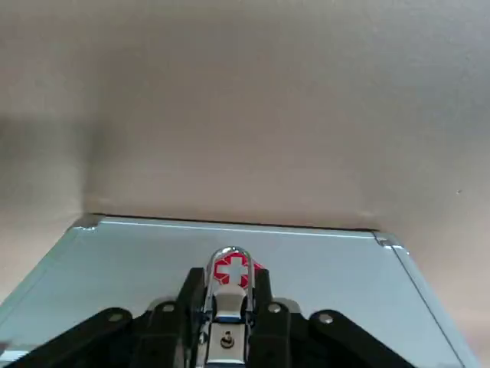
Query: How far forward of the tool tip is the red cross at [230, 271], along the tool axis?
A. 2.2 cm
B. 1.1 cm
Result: A
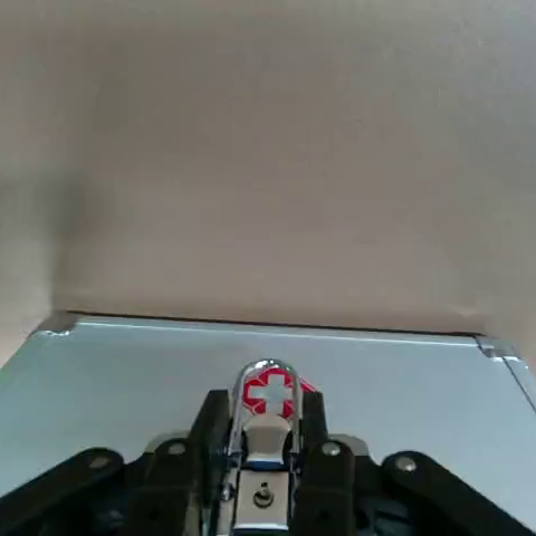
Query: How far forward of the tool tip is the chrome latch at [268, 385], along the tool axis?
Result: 2.6 cm
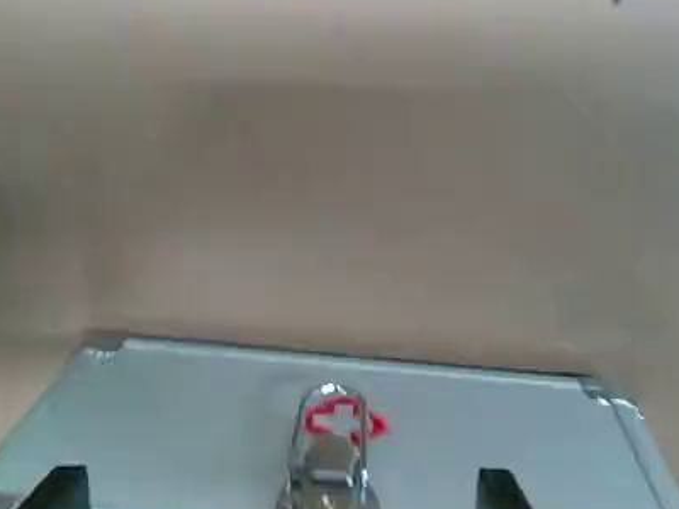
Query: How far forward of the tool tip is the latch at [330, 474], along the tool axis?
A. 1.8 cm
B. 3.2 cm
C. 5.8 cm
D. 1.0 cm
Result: C
